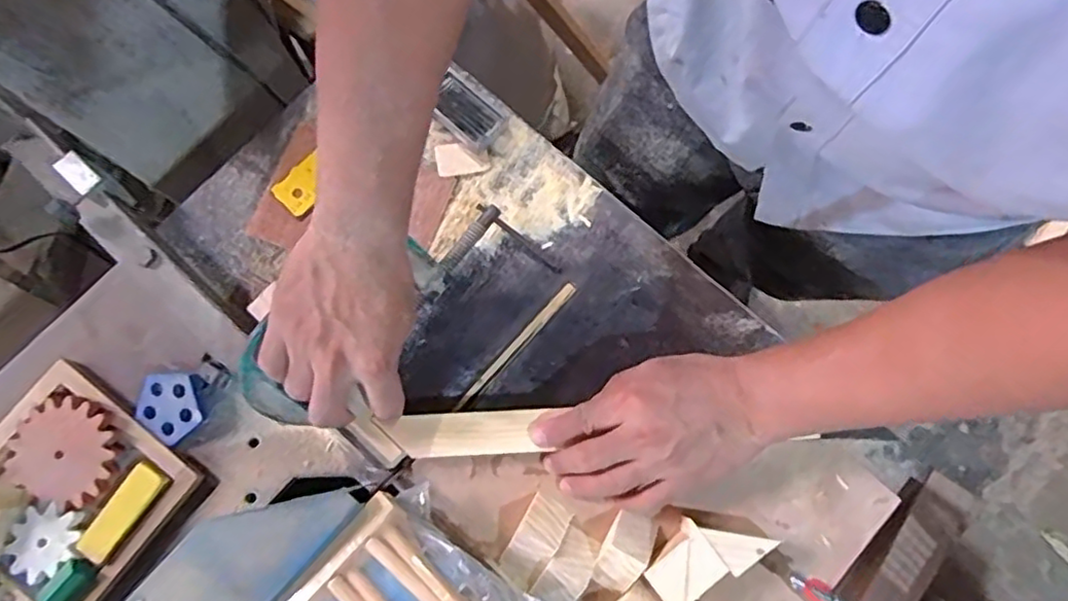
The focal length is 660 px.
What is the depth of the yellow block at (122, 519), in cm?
51.0
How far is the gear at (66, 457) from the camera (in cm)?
52.1
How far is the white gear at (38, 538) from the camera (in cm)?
50.9
